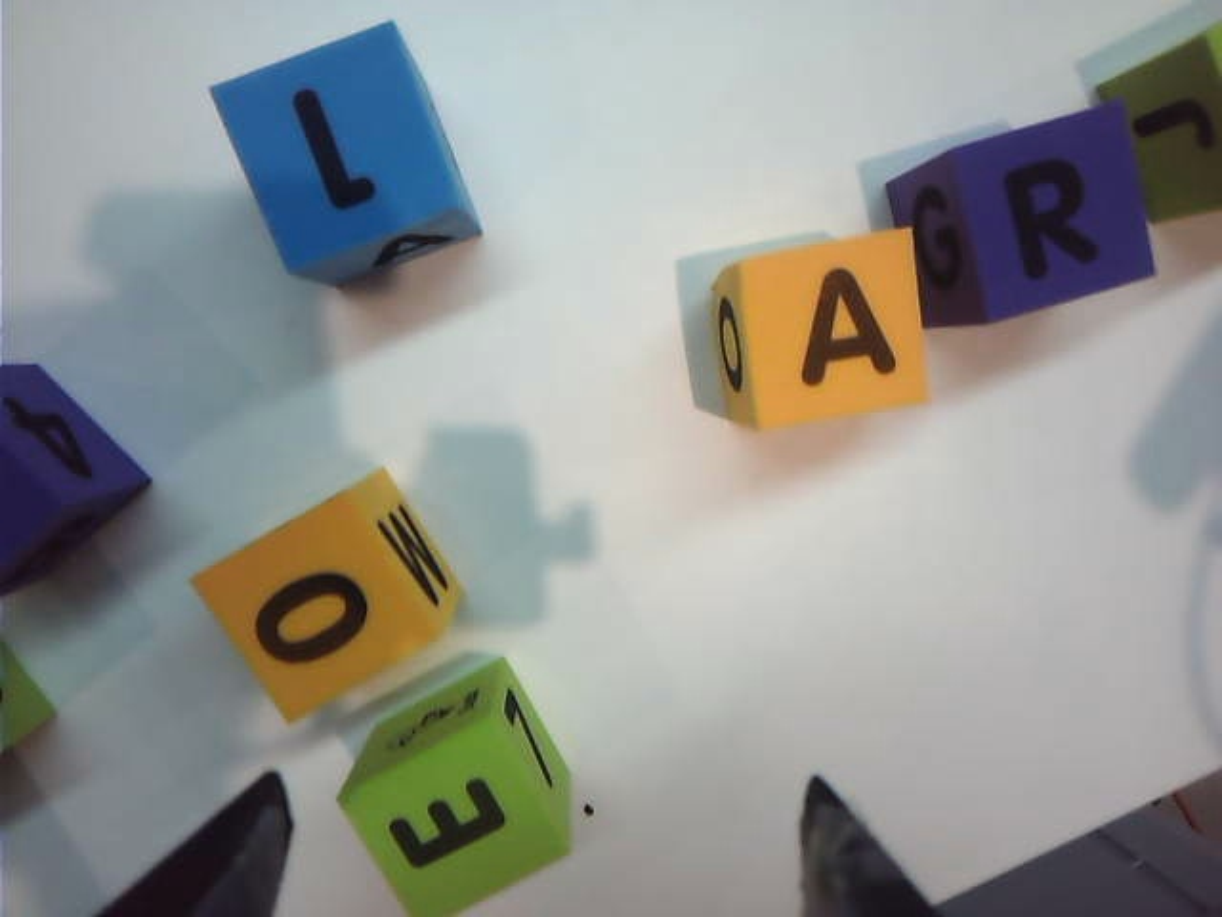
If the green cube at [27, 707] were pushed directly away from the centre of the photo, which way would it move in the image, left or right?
Left

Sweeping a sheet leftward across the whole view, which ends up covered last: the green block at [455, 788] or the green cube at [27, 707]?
The green cube

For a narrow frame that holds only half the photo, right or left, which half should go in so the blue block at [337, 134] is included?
Left

